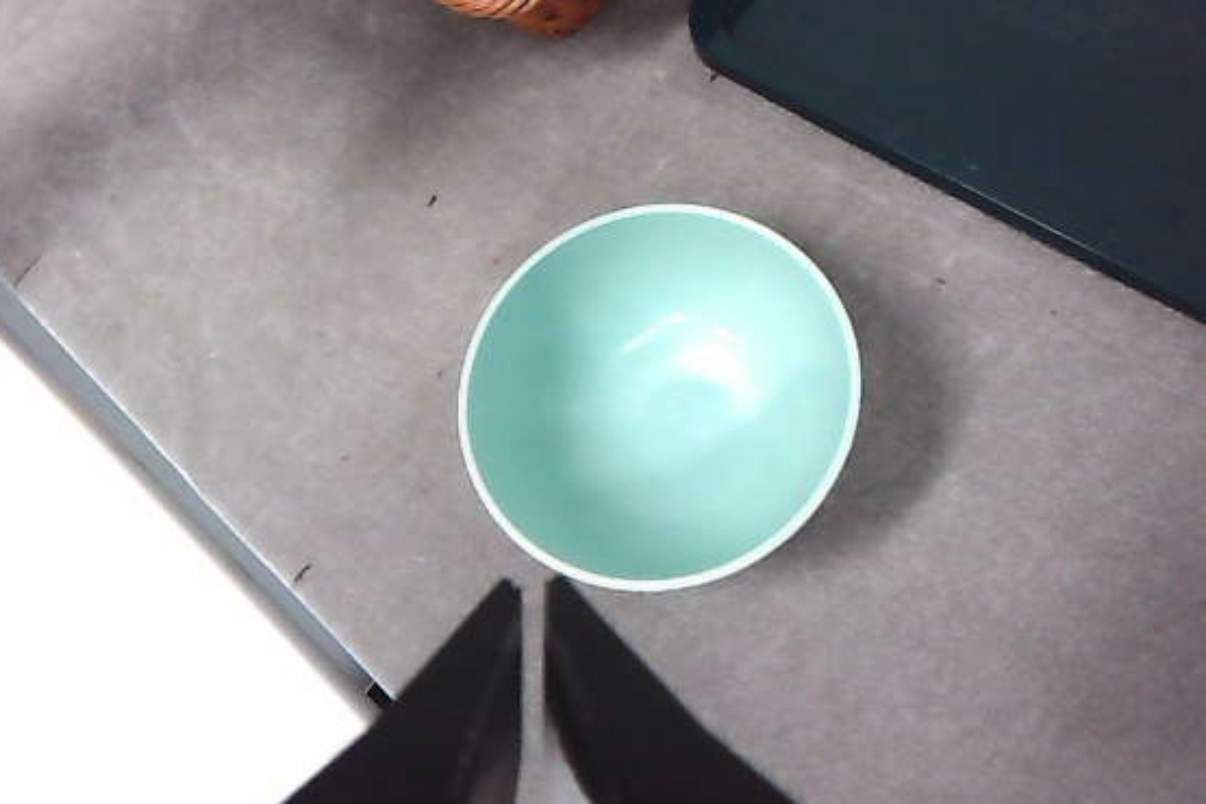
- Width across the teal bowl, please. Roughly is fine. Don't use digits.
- twelve centimetres
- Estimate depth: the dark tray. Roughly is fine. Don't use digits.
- thirty-five centimetres
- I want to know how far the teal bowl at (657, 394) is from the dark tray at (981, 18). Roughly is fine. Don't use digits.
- seventeen centimetres
